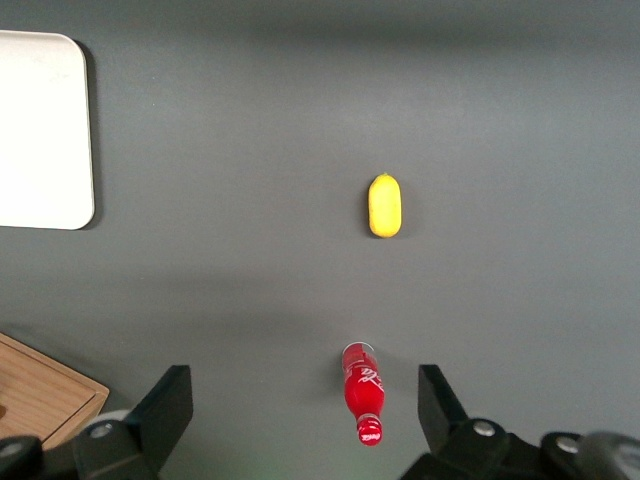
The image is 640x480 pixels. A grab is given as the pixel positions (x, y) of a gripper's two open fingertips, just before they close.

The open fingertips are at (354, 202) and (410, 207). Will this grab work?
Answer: Yes

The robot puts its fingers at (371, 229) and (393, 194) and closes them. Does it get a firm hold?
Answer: No

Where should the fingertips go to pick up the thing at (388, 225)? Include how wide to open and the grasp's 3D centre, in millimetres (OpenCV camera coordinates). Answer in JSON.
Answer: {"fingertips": [[360, 207], [403, 205]], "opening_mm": 62, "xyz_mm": [83, -49, 556]}

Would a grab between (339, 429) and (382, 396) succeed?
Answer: Yes

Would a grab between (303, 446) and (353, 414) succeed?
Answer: No

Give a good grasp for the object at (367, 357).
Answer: [[341, 425], [388, 402]]

